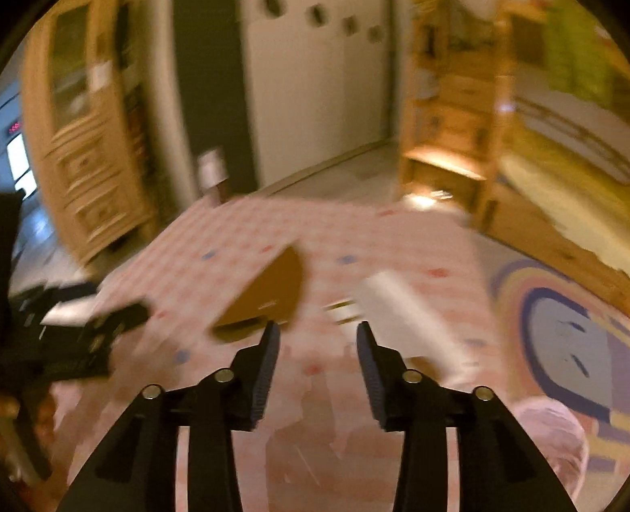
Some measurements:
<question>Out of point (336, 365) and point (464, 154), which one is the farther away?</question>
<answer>Point (464, 154).</answer>
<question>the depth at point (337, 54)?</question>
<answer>125.9 cm.</answer>
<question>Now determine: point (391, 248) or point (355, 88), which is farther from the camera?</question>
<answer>Point (355, 88).</answer>
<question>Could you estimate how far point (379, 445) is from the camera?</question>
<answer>12.2 cm.</answer>
